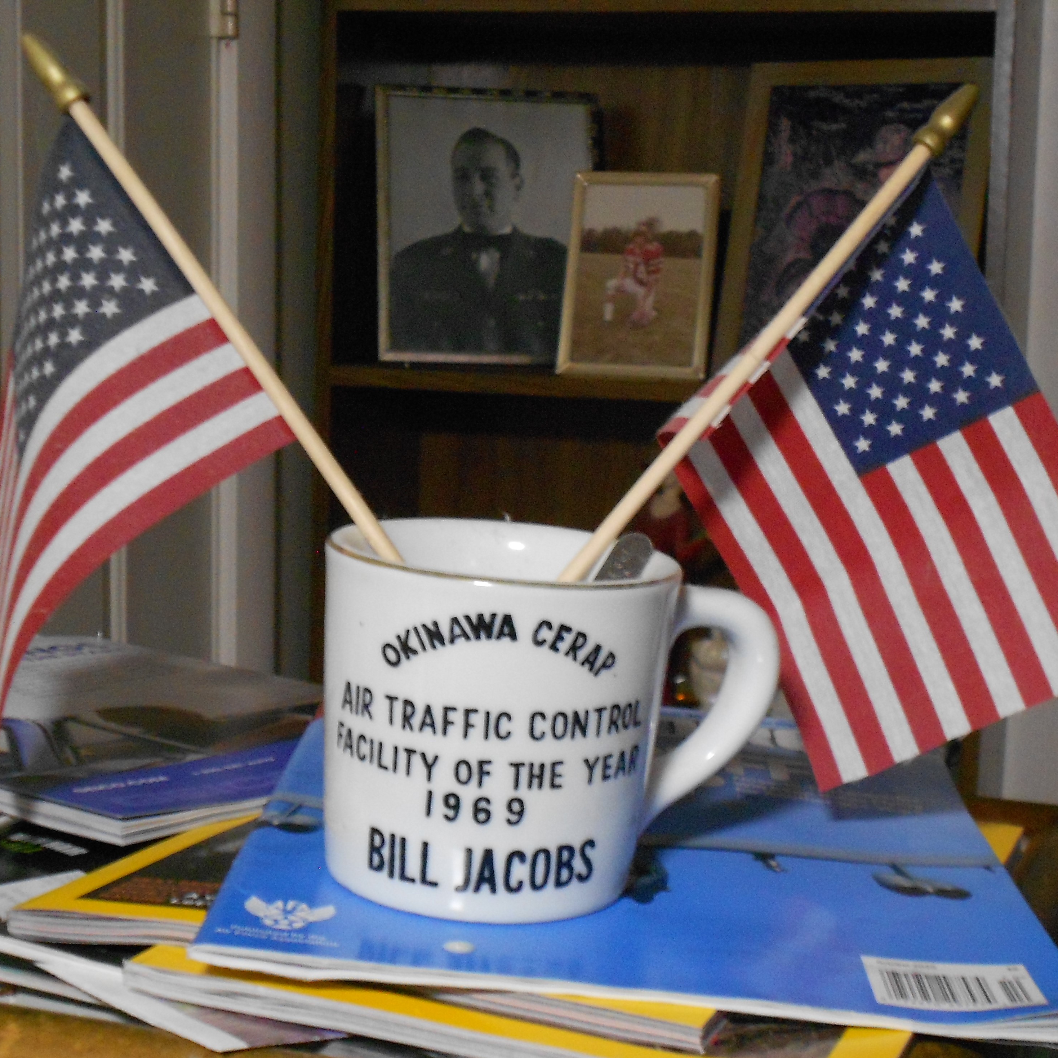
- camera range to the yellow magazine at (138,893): 46.7 cm.
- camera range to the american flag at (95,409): 55.0 cm.
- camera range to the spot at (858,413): 57.1 cm.
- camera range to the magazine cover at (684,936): 45.5 cm.
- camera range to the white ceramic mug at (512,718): 45.3 cm.
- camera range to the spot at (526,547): 52.6 cm.
